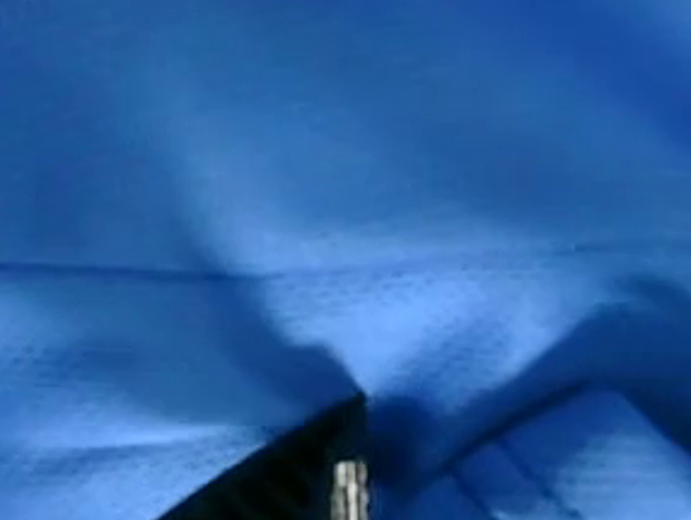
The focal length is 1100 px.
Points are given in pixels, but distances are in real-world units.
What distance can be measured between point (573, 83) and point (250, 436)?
5.1cm

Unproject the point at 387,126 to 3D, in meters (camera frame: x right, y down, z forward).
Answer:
(0.004, -0.013, 0.107)

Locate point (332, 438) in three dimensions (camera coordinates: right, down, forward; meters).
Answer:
(-0.001, 0.019, 0.117)

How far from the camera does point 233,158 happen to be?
10.9cm

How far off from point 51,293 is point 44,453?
0.75 inches

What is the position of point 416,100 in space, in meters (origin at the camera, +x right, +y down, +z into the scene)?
(0.007, -0.015, 0.106)

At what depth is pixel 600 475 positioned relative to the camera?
4.68 inches

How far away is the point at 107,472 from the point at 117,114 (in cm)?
4.1

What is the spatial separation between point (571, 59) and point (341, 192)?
1.02 inches

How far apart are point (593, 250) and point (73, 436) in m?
0.060

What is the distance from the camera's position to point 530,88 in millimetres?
104

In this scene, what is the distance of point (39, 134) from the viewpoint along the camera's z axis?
11.0cm

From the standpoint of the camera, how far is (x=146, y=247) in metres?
0.115

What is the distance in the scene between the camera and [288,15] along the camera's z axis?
0.103 metres

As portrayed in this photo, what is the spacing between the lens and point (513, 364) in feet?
0.380

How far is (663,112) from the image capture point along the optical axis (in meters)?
0.104

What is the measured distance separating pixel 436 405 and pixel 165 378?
2.9 centimetres

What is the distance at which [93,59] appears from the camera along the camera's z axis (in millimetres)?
106
